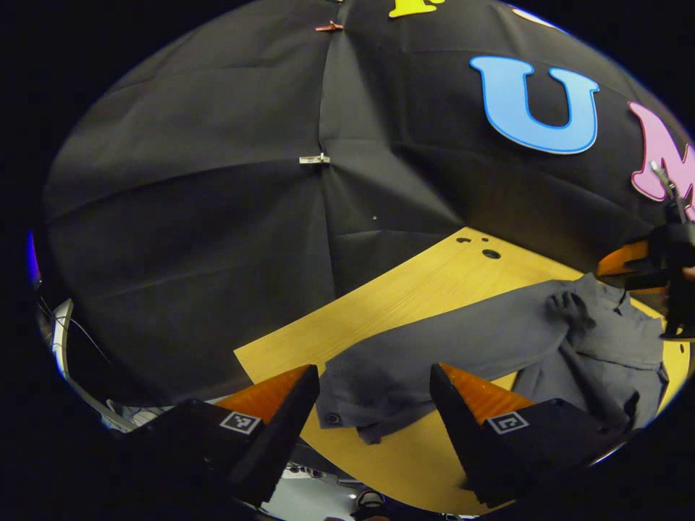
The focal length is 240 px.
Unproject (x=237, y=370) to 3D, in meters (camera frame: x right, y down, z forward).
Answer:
(-0.428, 0.461, 0.712)

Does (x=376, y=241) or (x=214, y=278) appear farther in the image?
(x=376, y=241)

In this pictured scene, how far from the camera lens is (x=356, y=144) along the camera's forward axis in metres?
0.655

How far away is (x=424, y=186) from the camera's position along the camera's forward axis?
2.219 ft

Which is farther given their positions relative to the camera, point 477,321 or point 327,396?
point 477,321

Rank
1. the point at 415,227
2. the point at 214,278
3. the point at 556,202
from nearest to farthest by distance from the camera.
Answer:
the point at 556,202 → the point at 214,278 → the point at 415,227

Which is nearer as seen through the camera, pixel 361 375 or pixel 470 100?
pixel 361 375

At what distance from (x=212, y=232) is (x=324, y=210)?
1.138 feet

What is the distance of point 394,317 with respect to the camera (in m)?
0.353

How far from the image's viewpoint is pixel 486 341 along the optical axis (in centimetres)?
28.2

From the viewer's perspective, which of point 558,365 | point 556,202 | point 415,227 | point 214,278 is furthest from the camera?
point 415,227

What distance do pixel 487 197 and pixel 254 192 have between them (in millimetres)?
659

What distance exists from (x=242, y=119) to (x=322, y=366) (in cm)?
67.8

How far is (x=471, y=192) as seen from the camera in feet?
1.922

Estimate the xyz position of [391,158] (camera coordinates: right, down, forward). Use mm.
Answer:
(134, -381, 678)

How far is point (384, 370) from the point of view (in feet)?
0.843

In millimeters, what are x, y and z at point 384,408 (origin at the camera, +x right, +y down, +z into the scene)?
(36, 190, 209)

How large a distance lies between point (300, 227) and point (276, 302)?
281mm

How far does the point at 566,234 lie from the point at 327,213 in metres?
0.709

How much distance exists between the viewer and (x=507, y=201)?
508 mm

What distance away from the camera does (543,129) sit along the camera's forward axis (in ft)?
0.989

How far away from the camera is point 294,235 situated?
2.241 feet

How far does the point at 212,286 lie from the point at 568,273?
102.0cm
